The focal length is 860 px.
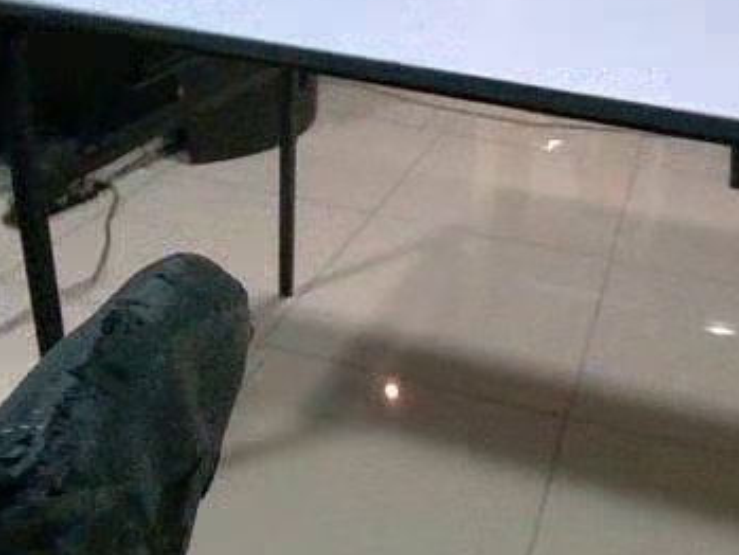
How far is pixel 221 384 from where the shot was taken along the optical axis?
0.316ft

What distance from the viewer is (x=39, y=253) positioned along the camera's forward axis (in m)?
0.98

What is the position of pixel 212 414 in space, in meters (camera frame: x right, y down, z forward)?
(-0.016, 0.014, 0.094)

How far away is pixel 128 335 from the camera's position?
0.08m

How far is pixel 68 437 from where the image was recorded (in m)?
0.07

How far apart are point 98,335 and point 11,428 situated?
13 millimetres

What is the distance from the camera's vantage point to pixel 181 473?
83 mm

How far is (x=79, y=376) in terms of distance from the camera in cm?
7.4

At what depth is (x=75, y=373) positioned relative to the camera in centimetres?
7.4

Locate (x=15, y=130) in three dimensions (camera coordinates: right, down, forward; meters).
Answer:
(-0.351, -0.149, 0.900)

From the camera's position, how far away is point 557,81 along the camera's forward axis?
23.15 inches

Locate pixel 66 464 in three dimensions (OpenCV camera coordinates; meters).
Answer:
(-0.022, 0.014, 0.068)

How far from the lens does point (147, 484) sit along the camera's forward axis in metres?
0.08
